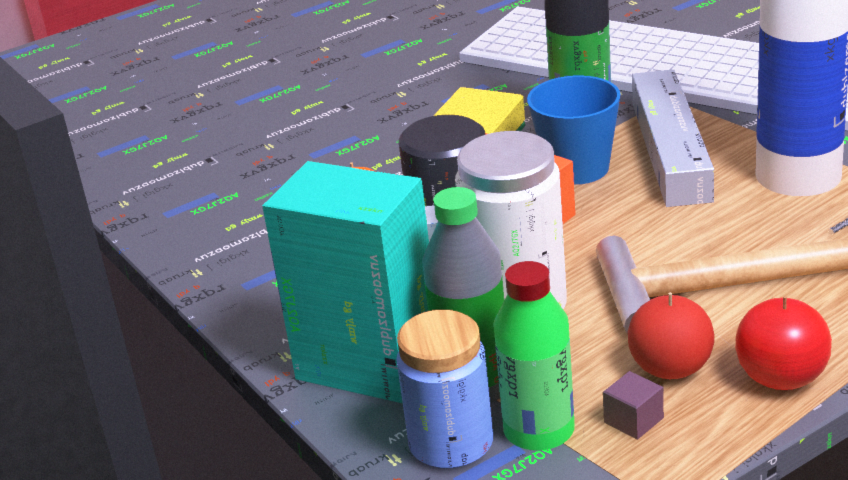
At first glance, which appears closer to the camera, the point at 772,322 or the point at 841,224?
the point at 772,322

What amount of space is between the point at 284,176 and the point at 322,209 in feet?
1.27

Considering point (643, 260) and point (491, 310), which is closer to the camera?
point (491, 310)

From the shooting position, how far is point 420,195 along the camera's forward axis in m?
1.03

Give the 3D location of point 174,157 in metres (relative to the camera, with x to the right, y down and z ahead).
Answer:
(-0.255, -0.084, 1.443)

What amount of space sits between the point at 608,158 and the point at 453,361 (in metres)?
0.42

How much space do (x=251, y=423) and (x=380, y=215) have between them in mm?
1636

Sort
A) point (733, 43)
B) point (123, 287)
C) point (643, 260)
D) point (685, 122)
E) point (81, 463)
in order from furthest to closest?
point (123, 287)
point (733, 43)
point (685, 122)
point (643, 260)
point (81, 463)

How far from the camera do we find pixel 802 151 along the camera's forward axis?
1232mm

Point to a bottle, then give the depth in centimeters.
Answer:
(534, 361), 96.6 centimeters

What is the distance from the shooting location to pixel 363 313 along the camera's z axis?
1035 millimetres

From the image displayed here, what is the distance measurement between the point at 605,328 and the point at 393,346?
0.19 meters

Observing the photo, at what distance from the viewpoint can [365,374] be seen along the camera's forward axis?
1069 millimetres

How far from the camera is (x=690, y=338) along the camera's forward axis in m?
1.03

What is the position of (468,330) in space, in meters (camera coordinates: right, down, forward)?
(0.030, 0.062, 0.968)

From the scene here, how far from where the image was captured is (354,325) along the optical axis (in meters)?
1.05

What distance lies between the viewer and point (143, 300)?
2.94 meters

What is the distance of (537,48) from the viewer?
1.53 m

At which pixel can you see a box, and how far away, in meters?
(348, 272), 1.019 meters
